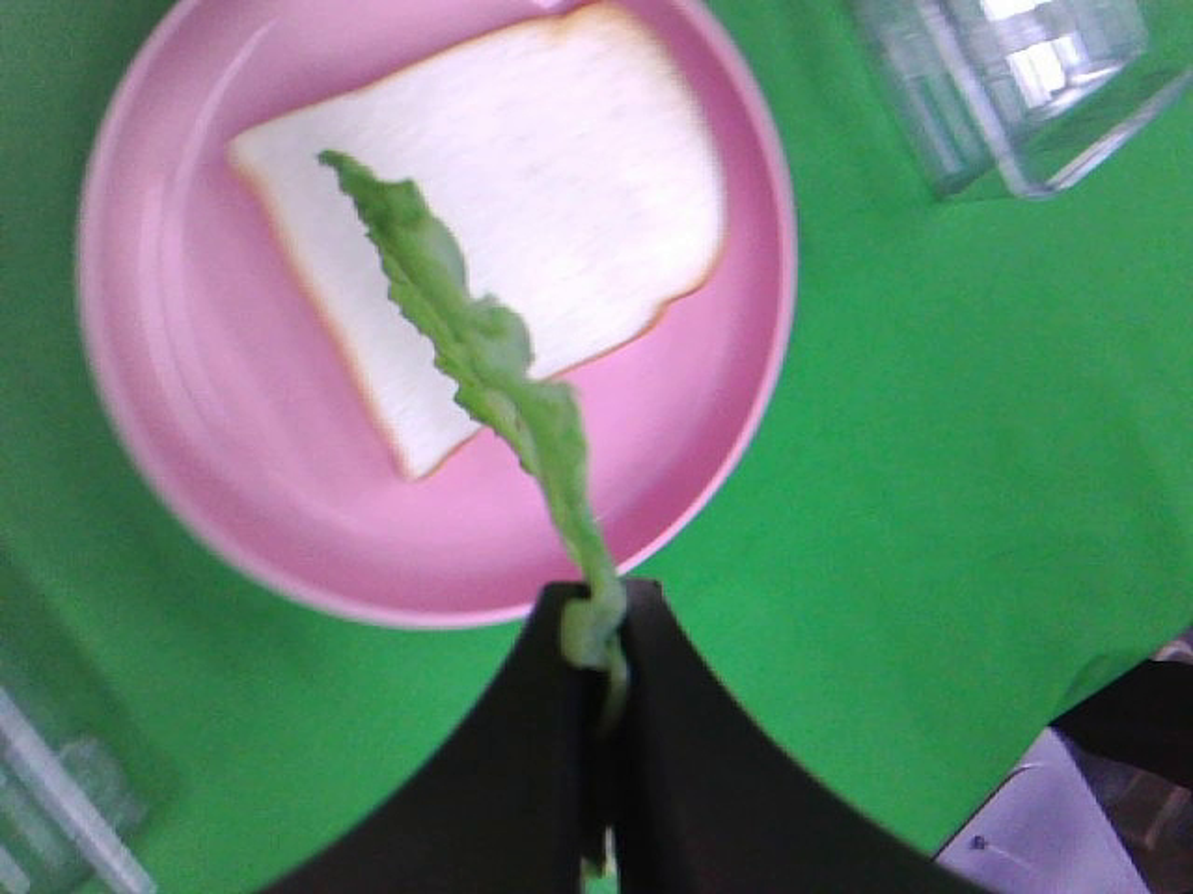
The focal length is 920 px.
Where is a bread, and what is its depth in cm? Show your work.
Position in the image: (543, 187)
Opposite edges: (319, 311), (696, 100)
Span in the image = √((696 - 319)² + (311 - 100)²) = 432 px
Actual span ≈ 13.6 cm
Distance from the camera = focal length · actual span / span in the image = 920 · 13.6 / 432 = 29.0 cm
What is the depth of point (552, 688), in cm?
9.0
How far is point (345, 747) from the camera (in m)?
0.291
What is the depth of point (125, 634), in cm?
27.0
